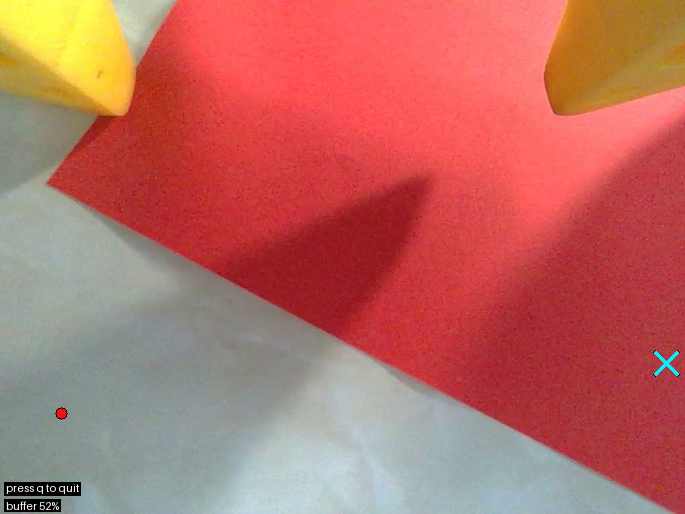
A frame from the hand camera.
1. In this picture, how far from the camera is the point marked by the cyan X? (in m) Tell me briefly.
0.094m or so.
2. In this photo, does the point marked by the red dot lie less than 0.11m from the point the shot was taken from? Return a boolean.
true
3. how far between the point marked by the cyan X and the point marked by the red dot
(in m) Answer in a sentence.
My estimate is 0.127m.
